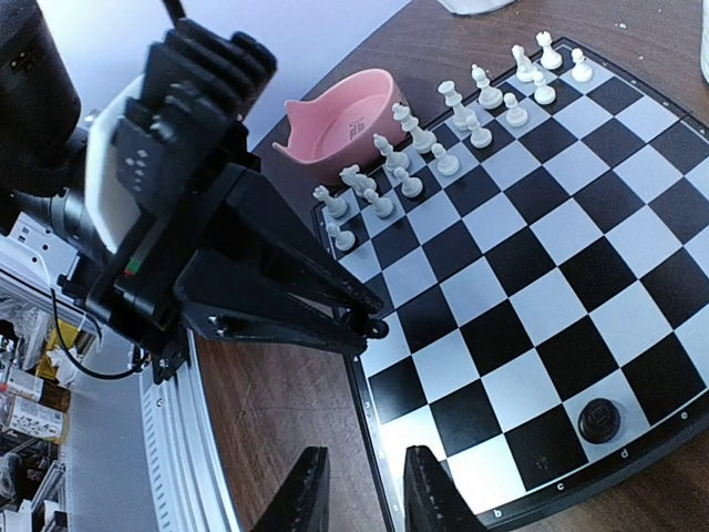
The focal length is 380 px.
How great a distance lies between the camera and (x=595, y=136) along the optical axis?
0.196 m

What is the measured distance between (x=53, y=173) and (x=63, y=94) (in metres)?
0.036

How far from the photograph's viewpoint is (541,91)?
0.228 meters

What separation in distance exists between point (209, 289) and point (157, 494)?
33.8cm

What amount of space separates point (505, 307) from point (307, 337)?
0.348 ft

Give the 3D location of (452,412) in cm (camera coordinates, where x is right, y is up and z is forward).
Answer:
(4.7, -7.7, 17.8)

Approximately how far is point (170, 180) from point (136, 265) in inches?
2.34

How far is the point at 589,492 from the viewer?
0.121 meters

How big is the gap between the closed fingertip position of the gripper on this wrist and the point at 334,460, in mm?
149

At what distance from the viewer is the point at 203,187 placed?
0.447ft

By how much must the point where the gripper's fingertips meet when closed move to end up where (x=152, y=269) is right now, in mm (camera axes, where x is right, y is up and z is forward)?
(-74, 52, 25)

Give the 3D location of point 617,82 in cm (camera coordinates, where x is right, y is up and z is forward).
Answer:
(18.1, 12.6, 20.0)

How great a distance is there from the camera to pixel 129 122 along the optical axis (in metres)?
0.060

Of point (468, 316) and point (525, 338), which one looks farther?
point (468, 316)

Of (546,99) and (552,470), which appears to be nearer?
(552,470)

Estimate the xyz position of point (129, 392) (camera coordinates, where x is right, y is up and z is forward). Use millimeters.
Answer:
(-320, -180, 432)

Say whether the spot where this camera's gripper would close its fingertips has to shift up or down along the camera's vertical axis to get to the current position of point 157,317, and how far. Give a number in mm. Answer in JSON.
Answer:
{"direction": "up", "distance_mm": 36}

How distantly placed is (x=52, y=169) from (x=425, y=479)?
0.593 ft

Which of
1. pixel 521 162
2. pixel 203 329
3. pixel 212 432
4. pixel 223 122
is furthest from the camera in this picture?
pixel 212 432

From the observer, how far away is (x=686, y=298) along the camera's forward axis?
5.09 inches

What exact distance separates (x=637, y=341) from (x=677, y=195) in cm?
8.5

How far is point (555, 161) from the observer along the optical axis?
20.7 centimetres

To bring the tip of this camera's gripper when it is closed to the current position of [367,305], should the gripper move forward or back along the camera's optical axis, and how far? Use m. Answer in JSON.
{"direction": "forward", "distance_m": 0.066}

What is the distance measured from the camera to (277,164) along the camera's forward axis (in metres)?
0.455

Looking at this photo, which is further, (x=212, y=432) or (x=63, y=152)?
(x=212, y=432)

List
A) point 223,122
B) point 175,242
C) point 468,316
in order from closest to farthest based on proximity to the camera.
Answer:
point 223,122 → point 175,242 → point 468,316

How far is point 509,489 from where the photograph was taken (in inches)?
5.60
